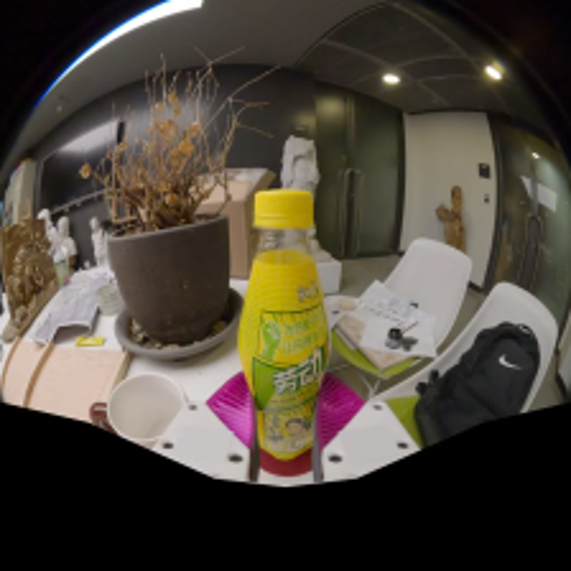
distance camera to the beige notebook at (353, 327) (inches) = 33.7
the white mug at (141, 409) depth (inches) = 6.7
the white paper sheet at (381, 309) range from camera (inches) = 37.7
